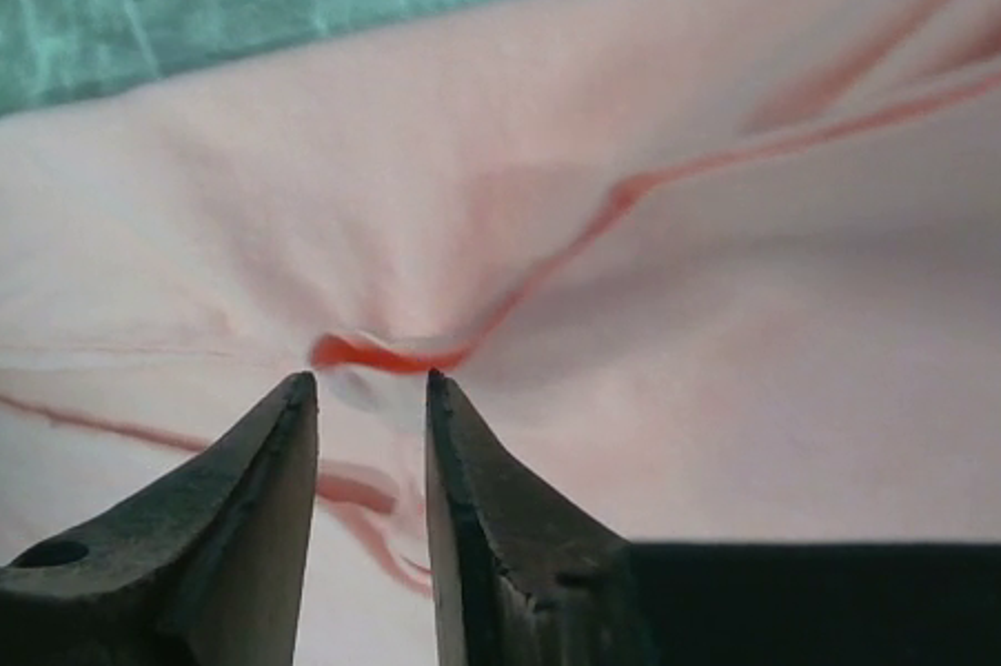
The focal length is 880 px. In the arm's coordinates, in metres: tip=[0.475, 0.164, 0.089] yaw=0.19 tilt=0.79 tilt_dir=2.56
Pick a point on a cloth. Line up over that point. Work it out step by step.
Cloth: at (729, 218)
Going straight down, the gripper lands at: (553, 283)
Error right in the picture ≈ 0.037 m
Error up in the picture ≈ 0.021 m
Picture right, in the arm's axes = (cos(yaw), sin(yaw)) = (cos(0.19), sin(0.19)) = (0.982, 0.189)
Picture up, in the arm's axes = (-sin(yaw), cos(yaw)) = (-0.189, 0.982)
Move = error right · picture right + error up · picture up = 0.037 · (0.982, 0.189) + 0.021 · (-0.189, 0.982) = (0.032, 0.028) m
New position = tip + move = (0.475, 0.164) + (0.032, 0.028) = (0.507, 0.192) m
Distance to move = √(0.032² + 0.028²) = 0.043 m
Lined up before the move (within 0.02 m)? 0.043 ≥ 0.02, so no
